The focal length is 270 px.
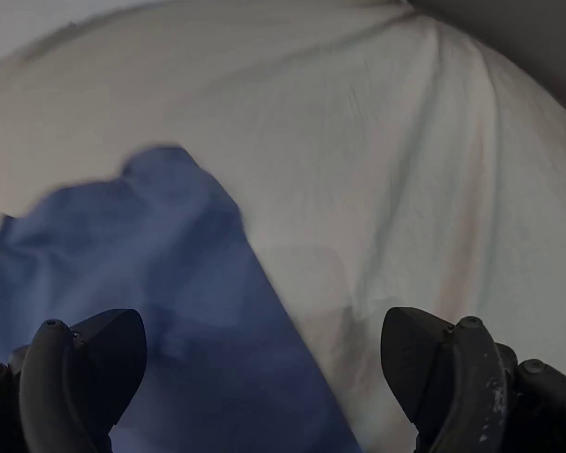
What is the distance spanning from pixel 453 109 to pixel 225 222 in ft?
0.80

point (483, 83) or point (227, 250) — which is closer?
point (227, 250)

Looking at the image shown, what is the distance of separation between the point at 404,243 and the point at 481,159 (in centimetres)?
12.3

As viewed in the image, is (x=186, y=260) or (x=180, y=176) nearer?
(x=186, y=260)

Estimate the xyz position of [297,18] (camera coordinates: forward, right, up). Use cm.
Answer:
(35.1, 3.1, 34.6)

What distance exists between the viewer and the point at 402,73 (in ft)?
0.81

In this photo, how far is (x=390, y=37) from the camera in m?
0.32

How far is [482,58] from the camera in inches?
13.13

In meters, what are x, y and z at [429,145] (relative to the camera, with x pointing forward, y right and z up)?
(0.179, 0.114, 0.058)

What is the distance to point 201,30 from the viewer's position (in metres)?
0.31

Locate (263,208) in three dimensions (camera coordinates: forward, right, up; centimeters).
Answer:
(14.2, -1.1, 0.9)

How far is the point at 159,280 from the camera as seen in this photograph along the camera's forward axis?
0.368 feet

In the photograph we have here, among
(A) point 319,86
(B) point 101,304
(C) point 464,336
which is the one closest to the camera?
(C) point 464,336

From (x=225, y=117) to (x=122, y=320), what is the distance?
16.5 centimetres

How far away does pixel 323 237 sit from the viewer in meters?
0.14

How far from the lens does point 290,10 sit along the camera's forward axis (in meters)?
0.39

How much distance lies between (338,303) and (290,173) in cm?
8.0

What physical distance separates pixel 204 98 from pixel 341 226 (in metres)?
0.16

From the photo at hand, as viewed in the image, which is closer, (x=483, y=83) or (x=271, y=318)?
(x=271, y=318)

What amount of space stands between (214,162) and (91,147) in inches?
4.27

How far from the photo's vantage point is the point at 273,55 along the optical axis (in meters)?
0.25

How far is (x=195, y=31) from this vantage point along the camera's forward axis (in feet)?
1.01

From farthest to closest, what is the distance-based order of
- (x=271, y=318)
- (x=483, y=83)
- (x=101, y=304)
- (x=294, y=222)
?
(x=483, y=83), (x=294, y=222), (x=271, y=318), (x=101, y=304)
